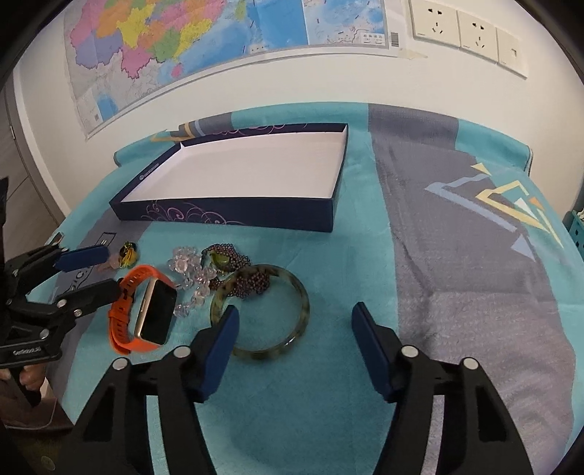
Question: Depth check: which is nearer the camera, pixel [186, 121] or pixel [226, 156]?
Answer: Pixel [226, 156].

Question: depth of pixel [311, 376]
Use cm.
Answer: Around 10.4cm.

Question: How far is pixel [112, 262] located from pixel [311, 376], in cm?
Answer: Around 23.5cm.

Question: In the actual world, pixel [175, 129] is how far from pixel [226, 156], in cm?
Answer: Around 23.0cm.

